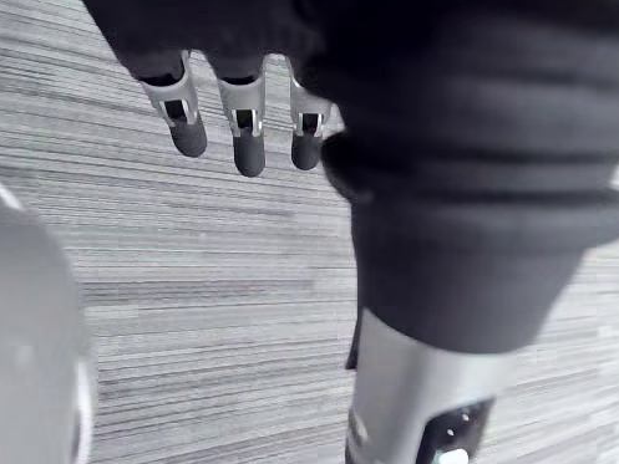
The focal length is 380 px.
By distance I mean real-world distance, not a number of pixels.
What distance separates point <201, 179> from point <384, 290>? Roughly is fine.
53 centimetres
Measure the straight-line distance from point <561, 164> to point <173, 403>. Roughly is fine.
58 centimetres
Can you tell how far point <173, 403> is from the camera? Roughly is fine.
53 centimetres
